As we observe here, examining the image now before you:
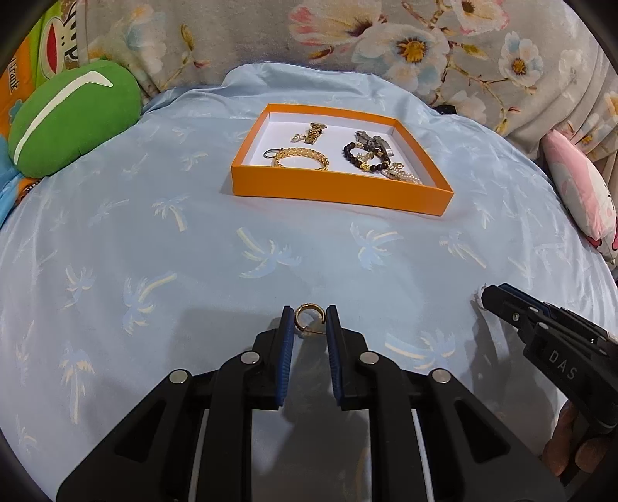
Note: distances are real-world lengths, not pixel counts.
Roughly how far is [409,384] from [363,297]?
0.272 feet

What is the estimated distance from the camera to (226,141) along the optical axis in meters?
0.28

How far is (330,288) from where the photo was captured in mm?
149

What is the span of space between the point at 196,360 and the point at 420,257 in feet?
0.56

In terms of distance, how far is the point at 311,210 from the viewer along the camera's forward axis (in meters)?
0.20

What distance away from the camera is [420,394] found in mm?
61

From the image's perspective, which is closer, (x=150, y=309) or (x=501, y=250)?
(x=150, y=309)

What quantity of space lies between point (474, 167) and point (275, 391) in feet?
1.45

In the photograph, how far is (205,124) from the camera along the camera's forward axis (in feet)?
1.02

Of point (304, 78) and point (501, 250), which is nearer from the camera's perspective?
point (501, 250)

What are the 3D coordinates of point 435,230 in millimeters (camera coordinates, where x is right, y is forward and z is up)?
(119, 199, 19)

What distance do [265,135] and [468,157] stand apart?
1.180ft

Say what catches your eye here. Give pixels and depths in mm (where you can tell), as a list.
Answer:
- pink cushion (579, 189)
- black bead bracelet (365, 156)
- orange tray (340, 189): 197 mm
- small gold hoop earring (308, 316)
- green cushion (73, 116)
- gold chain bracelet (301, 156)

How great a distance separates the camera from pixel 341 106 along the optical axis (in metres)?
0.36

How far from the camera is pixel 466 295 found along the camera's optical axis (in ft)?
0.50

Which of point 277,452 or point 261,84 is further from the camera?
point 261,84

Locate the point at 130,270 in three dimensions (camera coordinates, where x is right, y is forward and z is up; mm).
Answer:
(-131, 138, -15)

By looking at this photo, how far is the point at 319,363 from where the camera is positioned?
11.7cm
